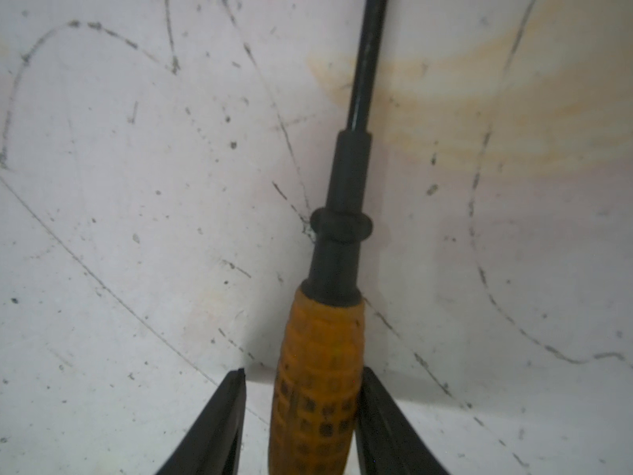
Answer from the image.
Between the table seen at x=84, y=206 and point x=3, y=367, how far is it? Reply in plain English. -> Straight line: 85 millimetres.
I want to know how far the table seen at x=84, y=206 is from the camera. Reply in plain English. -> About 85 millimetres.
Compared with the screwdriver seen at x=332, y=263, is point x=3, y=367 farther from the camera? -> yep
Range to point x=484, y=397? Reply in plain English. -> 98 millimetres, roughly.
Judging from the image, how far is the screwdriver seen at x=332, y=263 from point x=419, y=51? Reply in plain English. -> It comes to 57 millimetres.
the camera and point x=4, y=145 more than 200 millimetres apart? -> nope
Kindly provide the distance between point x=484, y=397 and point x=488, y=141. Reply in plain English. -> Straight line: 80 millimetres.
